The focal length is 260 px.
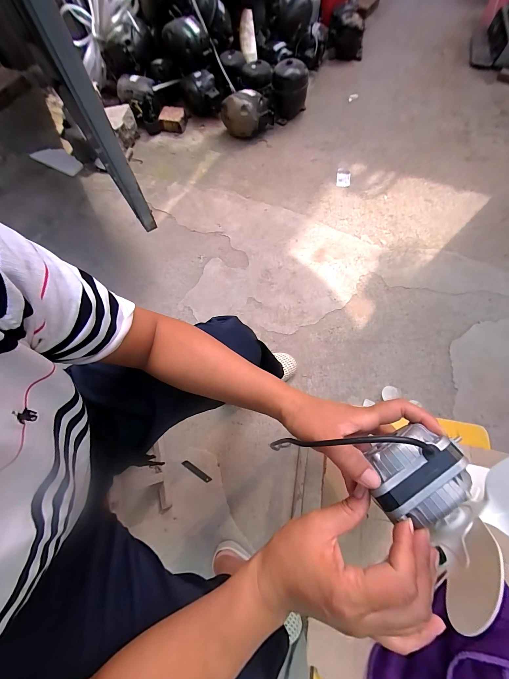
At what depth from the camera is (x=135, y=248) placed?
3.618 ft

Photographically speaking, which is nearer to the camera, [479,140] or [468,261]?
[468,261]

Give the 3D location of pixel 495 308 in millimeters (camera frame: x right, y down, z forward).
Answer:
(854, -111, 930)

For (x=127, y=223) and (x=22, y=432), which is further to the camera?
(x=127, y=223)

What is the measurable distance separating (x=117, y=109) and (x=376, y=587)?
1649mm

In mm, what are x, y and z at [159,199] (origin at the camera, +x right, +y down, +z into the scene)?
(-431, -638, 1196)

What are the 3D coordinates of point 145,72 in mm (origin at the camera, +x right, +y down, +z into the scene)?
(-477, -1166, 1146)

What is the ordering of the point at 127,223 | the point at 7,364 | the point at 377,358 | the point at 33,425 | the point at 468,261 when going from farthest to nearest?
1. the point at 127,223
2. the point at 468,261
3. the point at 377,358
4. the point at 33,425
5. the point at 7,364

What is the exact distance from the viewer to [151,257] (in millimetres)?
1077

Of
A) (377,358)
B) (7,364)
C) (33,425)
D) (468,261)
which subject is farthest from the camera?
(468,261)

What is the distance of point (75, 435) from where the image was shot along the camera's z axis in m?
0.28

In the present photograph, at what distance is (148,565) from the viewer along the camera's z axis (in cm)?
37.4

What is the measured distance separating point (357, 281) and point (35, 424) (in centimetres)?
100.6

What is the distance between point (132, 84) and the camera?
3.941ft

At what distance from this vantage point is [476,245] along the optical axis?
1.04m

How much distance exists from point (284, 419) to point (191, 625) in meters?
0.20

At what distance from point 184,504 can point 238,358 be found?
0.62 m

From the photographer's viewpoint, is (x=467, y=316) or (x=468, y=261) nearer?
(x=467, y=316)

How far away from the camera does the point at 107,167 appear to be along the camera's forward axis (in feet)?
2.93

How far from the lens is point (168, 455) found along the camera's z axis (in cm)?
79.1

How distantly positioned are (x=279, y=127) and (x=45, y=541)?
1.72 m

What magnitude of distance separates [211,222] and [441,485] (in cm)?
110.9

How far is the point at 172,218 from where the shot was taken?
1116mm
